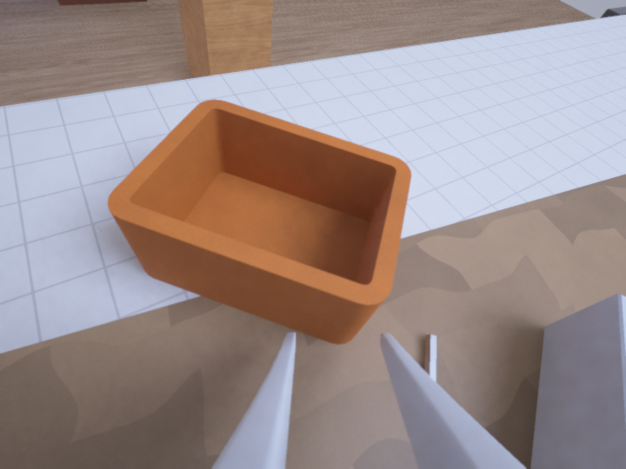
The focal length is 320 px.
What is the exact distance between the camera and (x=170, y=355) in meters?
0.132

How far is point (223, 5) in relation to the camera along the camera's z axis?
1.210m

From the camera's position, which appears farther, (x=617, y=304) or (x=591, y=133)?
(x=591, y=133)

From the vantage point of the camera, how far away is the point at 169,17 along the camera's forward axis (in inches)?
77.42

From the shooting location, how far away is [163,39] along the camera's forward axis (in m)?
1.813

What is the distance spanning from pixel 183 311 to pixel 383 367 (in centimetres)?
9.3

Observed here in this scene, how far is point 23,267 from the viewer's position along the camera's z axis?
0.470 feet

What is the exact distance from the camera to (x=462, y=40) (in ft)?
1.214

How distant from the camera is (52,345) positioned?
0.127 metres

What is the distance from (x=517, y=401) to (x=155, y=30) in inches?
92.59

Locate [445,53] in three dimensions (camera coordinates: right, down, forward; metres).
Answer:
(0.142, -0.195, 0.342)

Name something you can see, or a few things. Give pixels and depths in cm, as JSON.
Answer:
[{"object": "tray", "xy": [269, 210], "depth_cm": 17.9}]

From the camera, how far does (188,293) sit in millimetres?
148

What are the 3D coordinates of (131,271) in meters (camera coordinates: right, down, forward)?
(-0.085, 0.017, 0.150)

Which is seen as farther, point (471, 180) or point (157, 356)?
point (471, 180)

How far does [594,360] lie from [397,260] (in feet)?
0.291

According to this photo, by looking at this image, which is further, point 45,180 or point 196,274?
point 45,180

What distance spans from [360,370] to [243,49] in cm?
154.1
